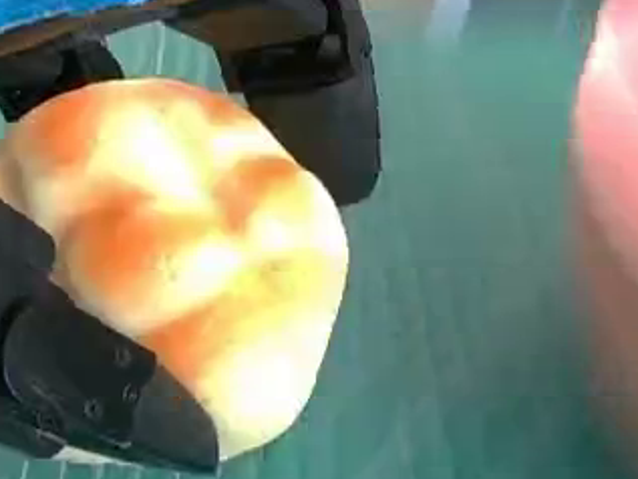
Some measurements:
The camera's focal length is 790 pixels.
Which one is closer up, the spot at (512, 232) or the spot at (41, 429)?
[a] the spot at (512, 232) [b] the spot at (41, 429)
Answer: b
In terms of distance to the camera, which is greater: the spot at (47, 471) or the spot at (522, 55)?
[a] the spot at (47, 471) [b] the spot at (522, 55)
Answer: b
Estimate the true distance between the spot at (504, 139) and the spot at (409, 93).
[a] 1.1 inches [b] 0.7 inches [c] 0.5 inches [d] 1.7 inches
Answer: d
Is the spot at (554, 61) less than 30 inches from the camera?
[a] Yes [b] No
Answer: a
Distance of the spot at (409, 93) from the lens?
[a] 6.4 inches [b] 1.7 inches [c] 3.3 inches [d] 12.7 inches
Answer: d
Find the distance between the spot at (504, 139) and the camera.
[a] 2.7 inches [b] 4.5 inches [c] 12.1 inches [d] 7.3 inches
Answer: c
